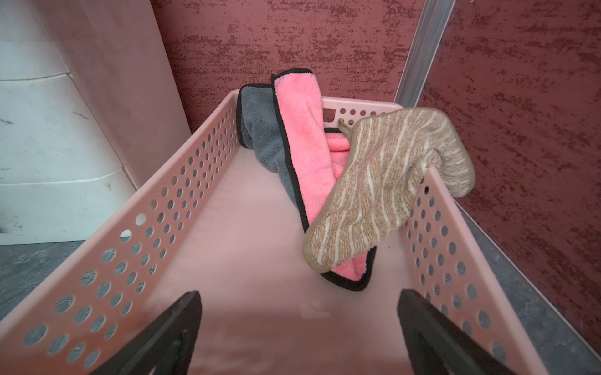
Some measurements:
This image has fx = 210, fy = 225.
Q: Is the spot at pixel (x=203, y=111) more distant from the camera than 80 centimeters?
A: nope
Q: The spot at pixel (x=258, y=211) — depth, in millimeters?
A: approx. 266 millimeters
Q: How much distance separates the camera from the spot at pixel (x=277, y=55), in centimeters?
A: approx. 37.1 centimeters
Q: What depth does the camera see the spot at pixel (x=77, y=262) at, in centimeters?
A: approx. 13.1 centimeters
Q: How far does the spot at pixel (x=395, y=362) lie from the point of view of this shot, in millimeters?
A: approx. 160 millimeters
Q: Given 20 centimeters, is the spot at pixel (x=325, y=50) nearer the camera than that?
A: nope
